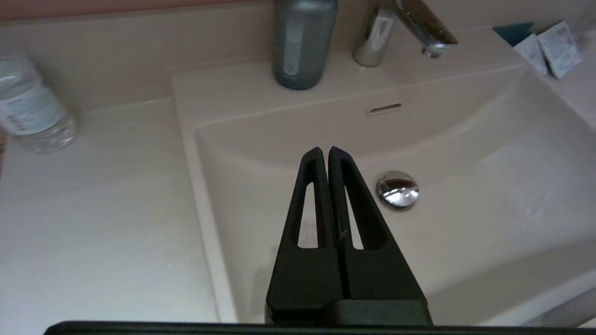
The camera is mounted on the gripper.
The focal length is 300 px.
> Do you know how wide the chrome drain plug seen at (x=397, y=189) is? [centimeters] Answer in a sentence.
A gripper closing on the chrome drain plug seen at (x=397, y=189) needs an opening of about 6.7 cm.
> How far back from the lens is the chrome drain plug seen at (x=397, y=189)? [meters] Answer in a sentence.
The chrome drain plug seen at (x=397, y=189) is at a depth of 0.481 m.
